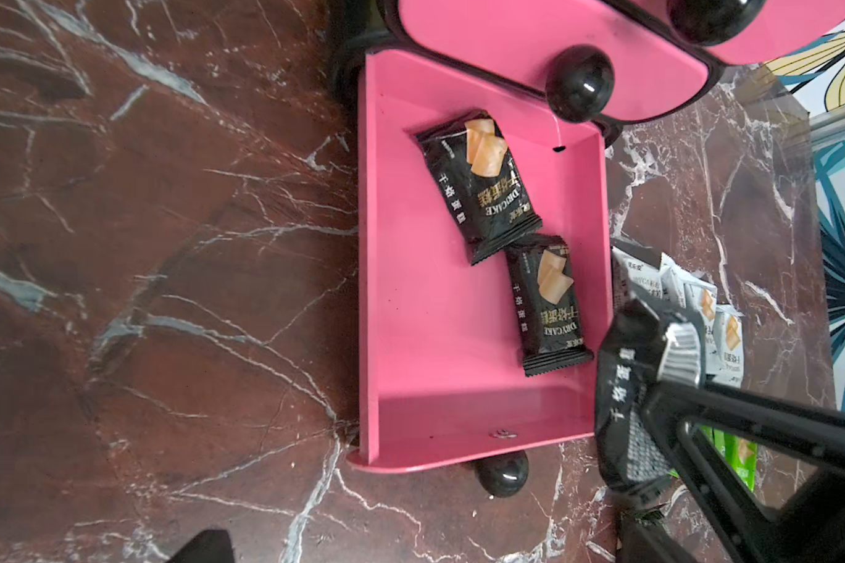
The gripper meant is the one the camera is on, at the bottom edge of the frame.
> Identify whether the pulled-out pink plastic drawer at <447, 394> is left or right of the gripper in the image.
right
> tcp to the pulled-out pink plastic drawer at <447, 394> along the approach axis, how far
about 13 cm
